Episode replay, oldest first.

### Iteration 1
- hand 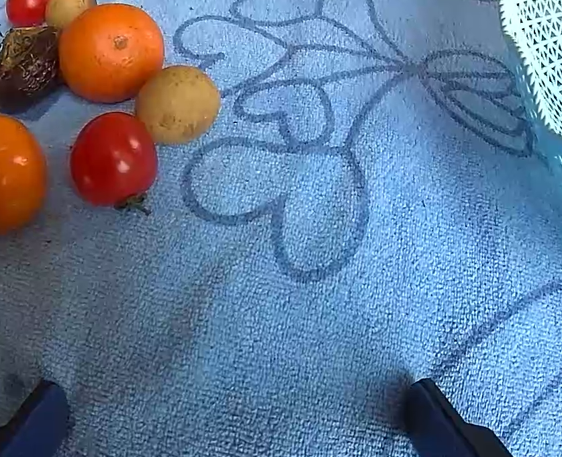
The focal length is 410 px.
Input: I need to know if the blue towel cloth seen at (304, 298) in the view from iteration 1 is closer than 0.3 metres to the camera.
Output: Yes
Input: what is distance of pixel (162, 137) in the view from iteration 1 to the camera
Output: About 0.127 metres

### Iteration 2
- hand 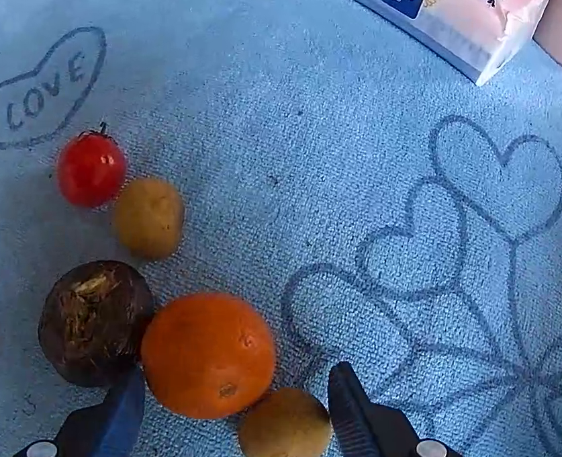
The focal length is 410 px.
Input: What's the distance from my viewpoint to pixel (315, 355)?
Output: About 0.131 metres

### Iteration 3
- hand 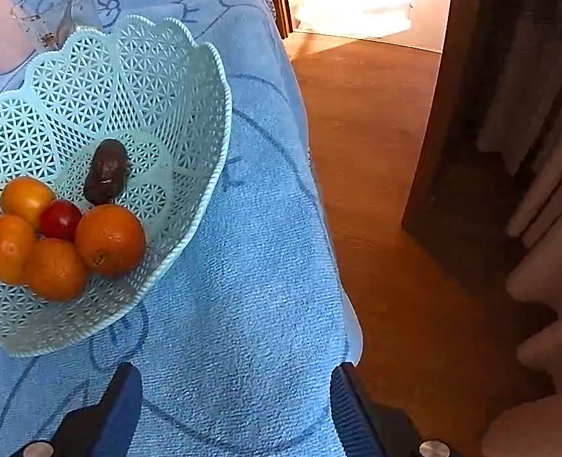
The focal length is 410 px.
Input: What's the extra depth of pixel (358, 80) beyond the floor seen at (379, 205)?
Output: About 0.254 metres
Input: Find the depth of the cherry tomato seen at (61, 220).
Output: About 0.213 metres
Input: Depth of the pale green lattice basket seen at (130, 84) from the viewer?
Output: About 0.251 metres

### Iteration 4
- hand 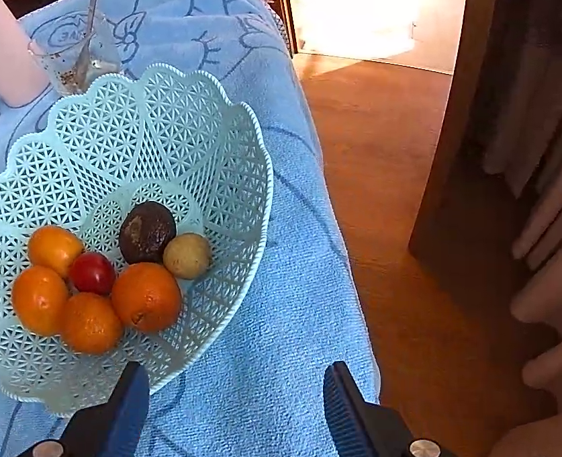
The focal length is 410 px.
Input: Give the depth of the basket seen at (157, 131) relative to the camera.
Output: About 0.262 metres
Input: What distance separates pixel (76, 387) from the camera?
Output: About 0.184 metres
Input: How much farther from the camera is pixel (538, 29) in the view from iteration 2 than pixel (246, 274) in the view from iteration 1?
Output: 0.092 metres
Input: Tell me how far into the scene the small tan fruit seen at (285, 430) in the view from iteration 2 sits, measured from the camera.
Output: About 0.105 metres
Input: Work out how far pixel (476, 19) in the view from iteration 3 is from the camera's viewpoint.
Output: About 0.463 metres
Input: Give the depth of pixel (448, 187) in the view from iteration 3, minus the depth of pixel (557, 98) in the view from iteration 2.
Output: 0.802 metres
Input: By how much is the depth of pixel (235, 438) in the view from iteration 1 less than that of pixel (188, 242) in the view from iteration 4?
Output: 0.118 metres
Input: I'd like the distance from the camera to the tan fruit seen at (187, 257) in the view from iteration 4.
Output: About 0.211 metres
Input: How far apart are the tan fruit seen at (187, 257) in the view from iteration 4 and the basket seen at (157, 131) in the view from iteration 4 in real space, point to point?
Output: About 0.100 metres
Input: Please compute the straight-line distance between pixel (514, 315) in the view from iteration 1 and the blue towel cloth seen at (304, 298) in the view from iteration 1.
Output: About 0.071 metres
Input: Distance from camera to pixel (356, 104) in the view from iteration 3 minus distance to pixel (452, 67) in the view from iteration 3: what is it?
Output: About 0.649 metres
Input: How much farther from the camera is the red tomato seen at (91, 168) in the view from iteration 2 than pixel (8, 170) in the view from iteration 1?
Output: 0.033 metres
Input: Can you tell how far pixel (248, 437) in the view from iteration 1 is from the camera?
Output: About 0.096 metres
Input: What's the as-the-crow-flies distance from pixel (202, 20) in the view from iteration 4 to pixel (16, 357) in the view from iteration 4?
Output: About 0.332 metres
